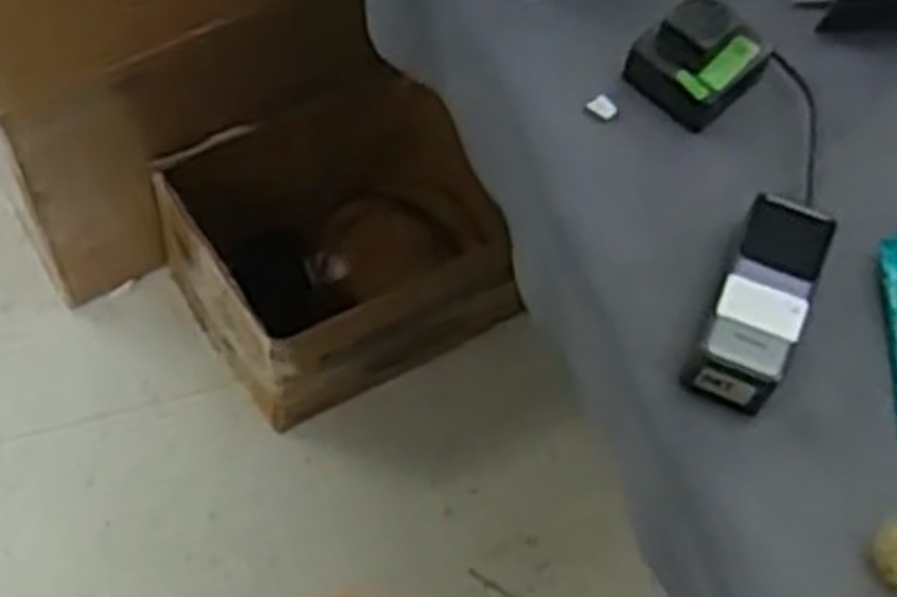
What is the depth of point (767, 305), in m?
0.757
